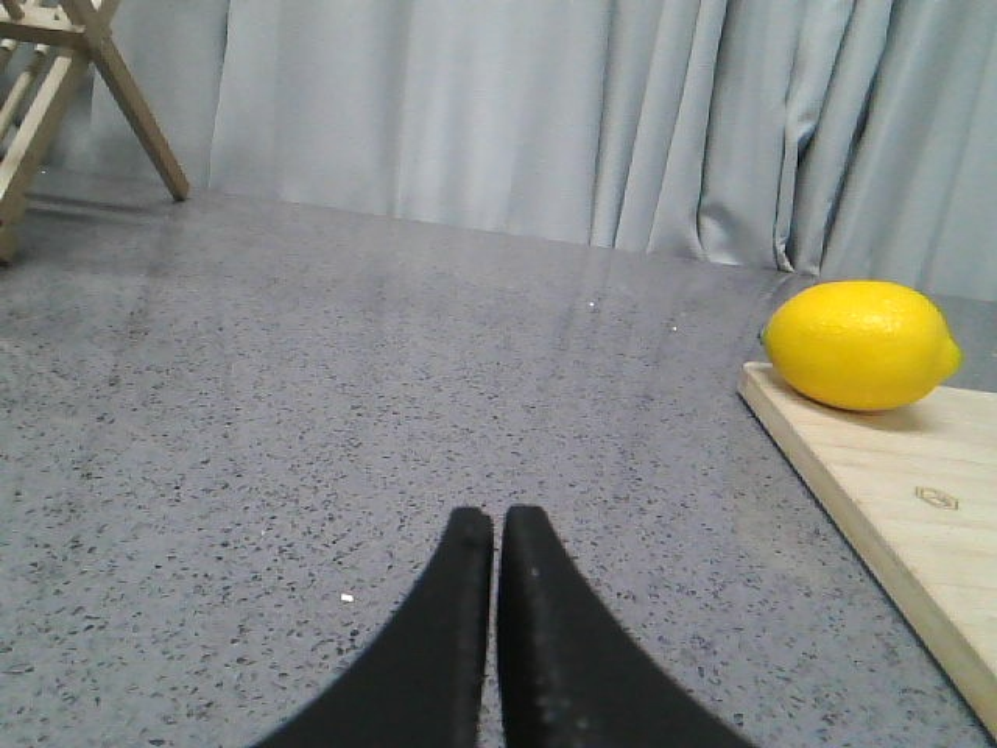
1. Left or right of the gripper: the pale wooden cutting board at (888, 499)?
right
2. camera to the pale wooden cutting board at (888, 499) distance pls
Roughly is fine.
~0.31 metres
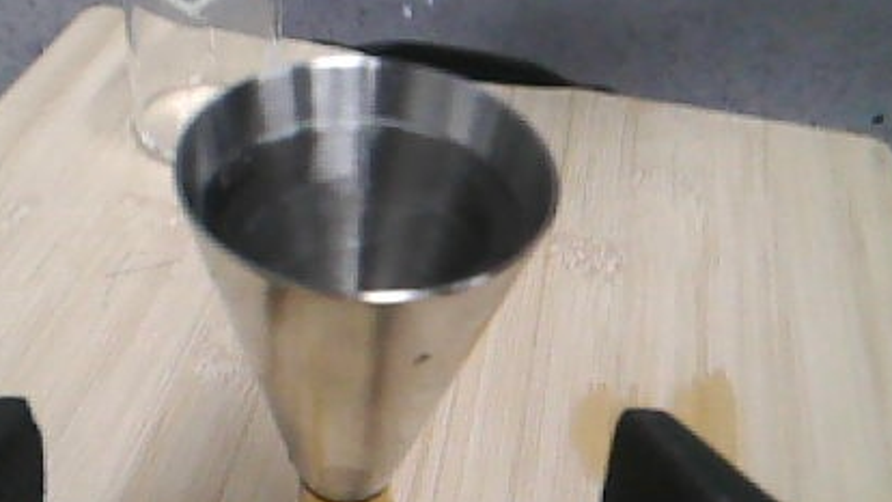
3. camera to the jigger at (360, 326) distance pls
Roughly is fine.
~0.12 metres
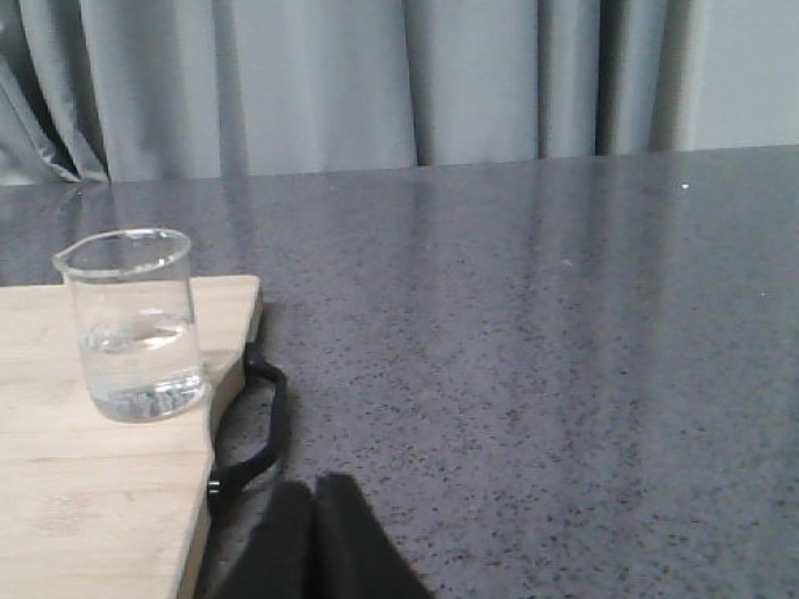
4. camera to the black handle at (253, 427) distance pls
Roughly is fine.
~0.32 metres
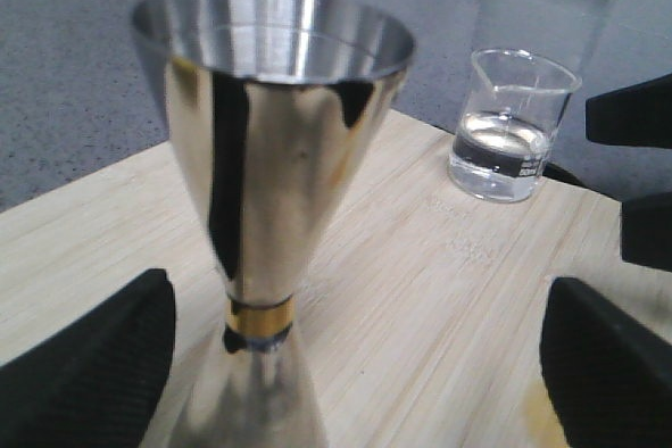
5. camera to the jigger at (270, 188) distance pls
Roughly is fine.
~0.09 metres
